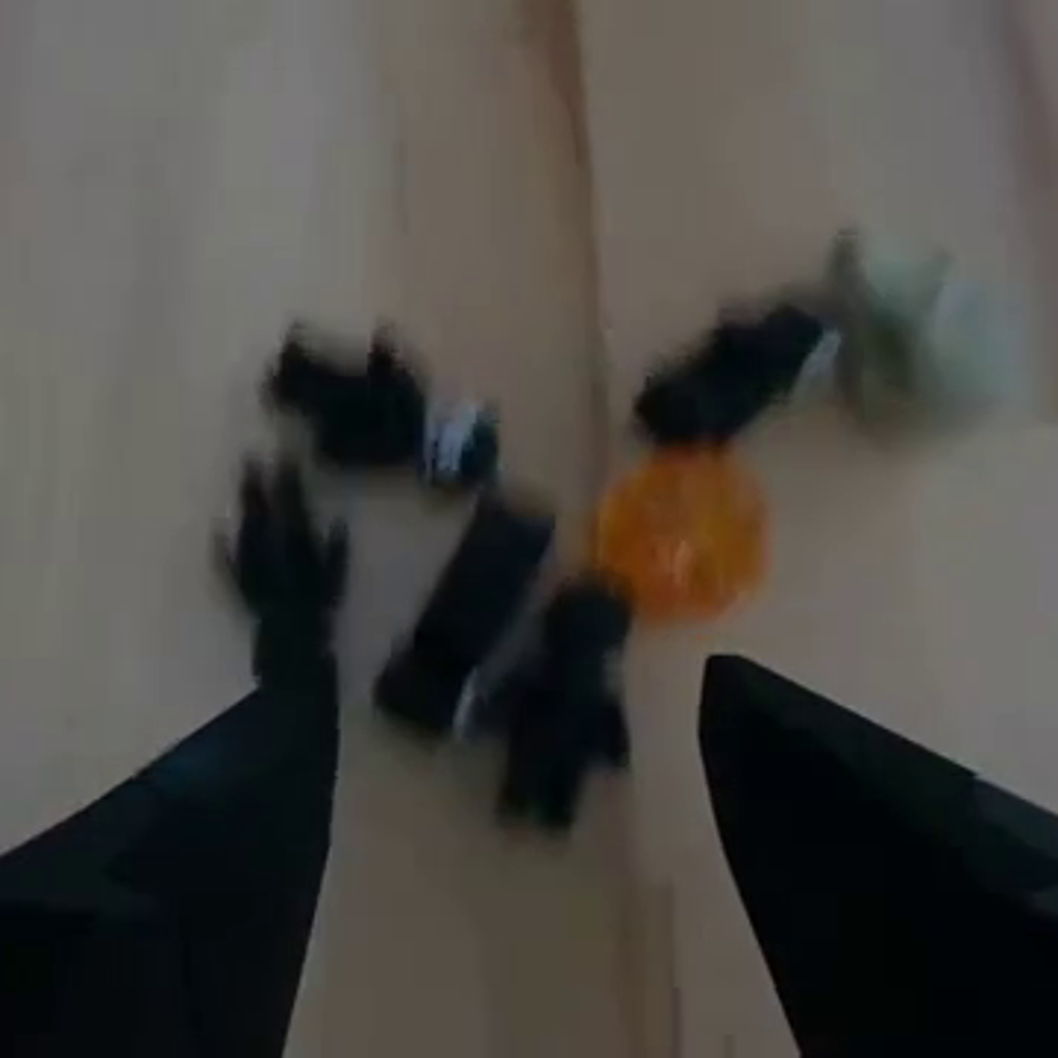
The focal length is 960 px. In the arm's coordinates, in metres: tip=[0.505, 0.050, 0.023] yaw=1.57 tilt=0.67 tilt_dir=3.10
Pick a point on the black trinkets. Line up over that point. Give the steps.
Black trinkets: pixel (489, 601)
Spot straight below the gripper: (494, 718)
Gap right in the image ≈ -0.001 m
Gap up in the image ≈ 0.015 m
Image right, in the arm's axes = (cos(yaw), sin(yaw)) = (cos(1.57), sin(1.57)) = (0.001, 1.000)
Image up, in the arm's axes = (-sin(yaw), cos(yaw)) = (-1.000, 0.001)
Move = gap right × image right + gap up × image up = -0.001 × (0.001, 1.000) + 0.015 × (-1.000, 0.001) = (-0.015, -0.001) m
Target = tip + move = (0.505, 0.050) + (-0.015, -0.001) = (0.490, 0.049) m
Length of the move = √((-0.015)² + (-0.001)²) = 0.015 m
Lined up already (within 0.02 m)? 0.015 < 0.02, so yes
